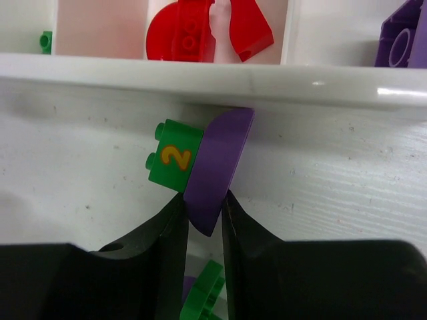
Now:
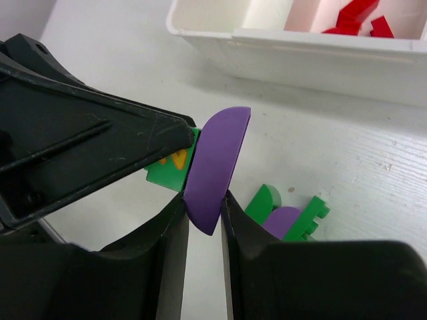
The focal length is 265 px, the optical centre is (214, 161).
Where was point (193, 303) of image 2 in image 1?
out of view
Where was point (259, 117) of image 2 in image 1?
[109, 152]
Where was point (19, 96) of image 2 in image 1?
out of view
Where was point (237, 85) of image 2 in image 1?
[69, 105]
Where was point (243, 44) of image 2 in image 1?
out of view
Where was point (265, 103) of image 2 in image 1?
[113, 131]
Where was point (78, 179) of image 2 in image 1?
out of view
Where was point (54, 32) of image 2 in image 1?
out of view
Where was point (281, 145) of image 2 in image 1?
[147, 191]
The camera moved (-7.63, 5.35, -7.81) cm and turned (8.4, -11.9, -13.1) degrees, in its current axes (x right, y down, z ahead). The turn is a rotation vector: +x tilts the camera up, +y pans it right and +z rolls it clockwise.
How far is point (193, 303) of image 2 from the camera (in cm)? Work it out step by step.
Match in image 1: out of view, so can't triangulate
Estimated depth: about 26.5 cm
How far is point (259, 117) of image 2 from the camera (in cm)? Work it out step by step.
Match in image 1: (109, 152)
Lens distortion: small
Without the rotation = (109, 152) rotated by (-8.4, 11.9, 13.1) degrees = (168, 174)
Shift in x = 168 - 259 = -91 px
Pixels from centre = 168 - 214 = -46 px
Depth = (focal length * move right - pixels from centre * move ahead) / shift = (265 * (-7.63) - (-46) * (-7.81)) / (-91) = (-2021.95 - 359.26) / (-91) = -2381.21 / (-91) = 26.2 cm
